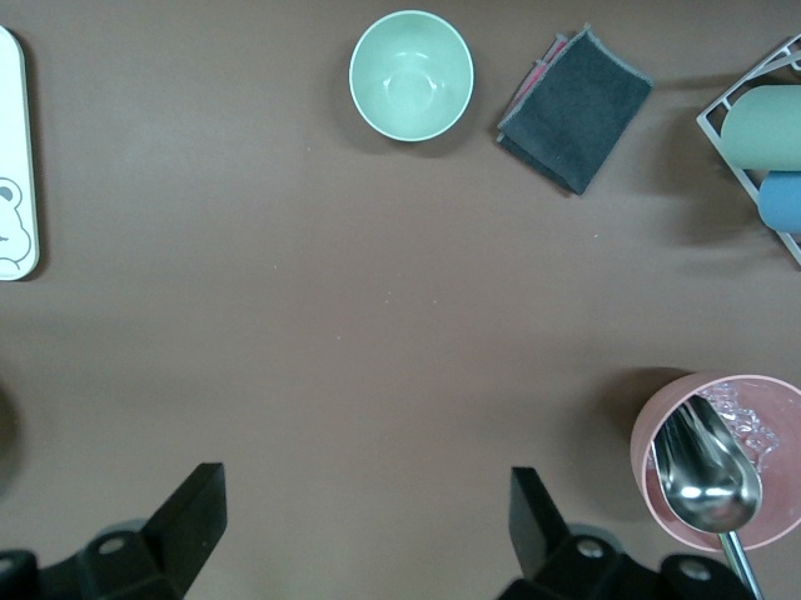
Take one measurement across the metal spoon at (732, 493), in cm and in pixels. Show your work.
True size ≈ 8.9 cm
Endpoints: (688, 524), (758, 476)
Apparent size = √((758 - 688)² + (524 - 476)²) = 85 px
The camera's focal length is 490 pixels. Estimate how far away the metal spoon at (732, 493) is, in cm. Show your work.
Depth = focal length · true size / apparent size = 490 · 8.9 / 85 = 51.3 cm
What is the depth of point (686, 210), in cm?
54.0
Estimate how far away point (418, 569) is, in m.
0.609
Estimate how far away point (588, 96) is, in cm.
50.4
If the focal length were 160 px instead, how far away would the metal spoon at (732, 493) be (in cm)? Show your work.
Depth = focal length · true size / apparent size = 160 · 8.9 / 85 = 16.8 cm
